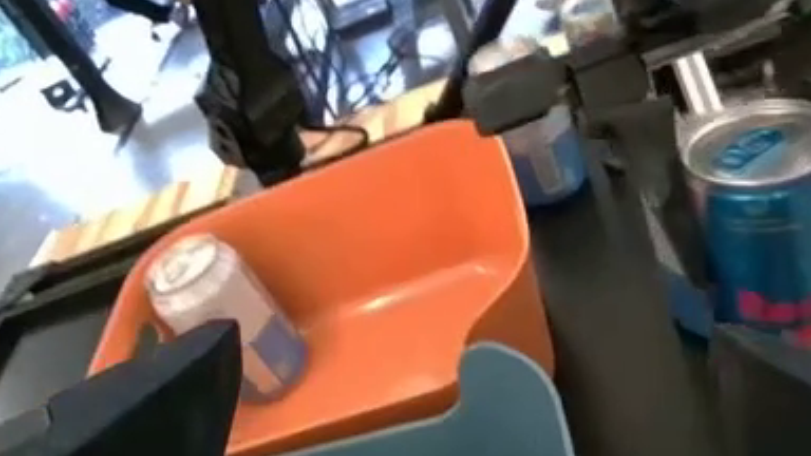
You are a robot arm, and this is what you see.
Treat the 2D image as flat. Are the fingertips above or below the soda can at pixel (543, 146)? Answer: below
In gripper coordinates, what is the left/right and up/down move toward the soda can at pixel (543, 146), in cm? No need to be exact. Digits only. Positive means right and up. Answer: [8, -5]
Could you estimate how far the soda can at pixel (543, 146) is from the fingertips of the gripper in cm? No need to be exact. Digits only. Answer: 41
